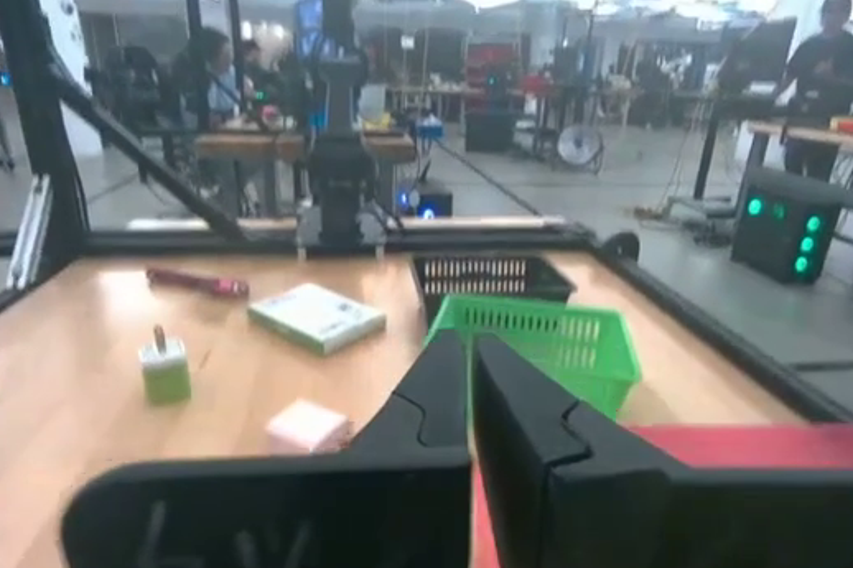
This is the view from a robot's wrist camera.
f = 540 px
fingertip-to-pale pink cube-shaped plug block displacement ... 9cm left, 16cm down, 19cm forward
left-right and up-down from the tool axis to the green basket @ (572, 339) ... 12cm right, 16cm down
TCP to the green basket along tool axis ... 32cm
